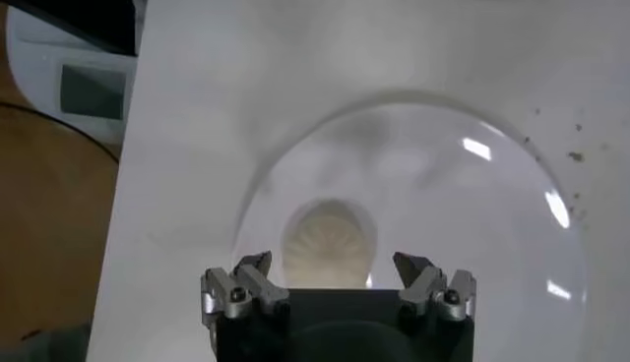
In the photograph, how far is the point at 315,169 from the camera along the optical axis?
300 mm

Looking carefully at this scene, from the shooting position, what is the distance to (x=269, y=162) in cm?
31.8

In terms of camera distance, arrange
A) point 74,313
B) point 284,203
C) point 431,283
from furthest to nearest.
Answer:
point 74,313
point 284,203
point 431,283

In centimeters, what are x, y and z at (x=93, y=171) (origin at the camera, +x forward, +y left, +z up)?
(105.3, 74.3, 3.5)

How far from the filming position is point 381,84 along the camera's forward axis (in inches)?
12.72

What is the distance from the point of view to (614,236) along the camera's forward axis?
0.319 metres

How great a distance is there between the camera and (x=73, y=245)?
105.0 cm

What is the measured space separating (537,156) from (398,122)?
152 millimetres

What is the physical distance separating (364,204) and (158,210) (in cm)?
20.1

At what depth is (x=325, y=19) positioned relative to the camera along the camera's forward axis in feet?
1.068

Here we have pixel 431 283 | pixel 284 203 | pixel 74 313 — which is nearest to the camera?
pixel 431 283

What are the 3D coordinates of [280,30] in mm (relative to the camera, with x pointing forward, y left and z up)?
(324, 39, 153)

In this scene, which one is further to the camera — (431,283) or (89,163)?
(89,163)

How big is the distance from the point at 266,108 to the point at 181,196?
4.72 inches

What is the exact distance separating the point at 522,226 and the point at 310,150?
21.5cm

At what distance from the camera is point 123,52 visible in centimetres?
79.1

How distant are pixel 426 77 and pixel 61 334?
1.259 meters

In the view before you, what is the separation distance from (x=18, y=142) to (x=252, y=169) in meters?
1.190

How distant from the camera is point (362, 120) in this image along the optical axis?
0.296 meters

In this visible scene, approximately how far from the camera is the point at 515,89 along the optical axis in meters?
0.324

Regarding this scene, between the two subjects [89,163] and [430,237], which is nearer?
[430,237]

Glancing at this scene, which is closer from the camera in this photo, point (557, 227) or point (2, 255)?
point (557, 227)

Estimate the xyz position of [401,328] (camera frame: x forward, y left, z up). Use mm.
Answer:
(139, -36, -63)
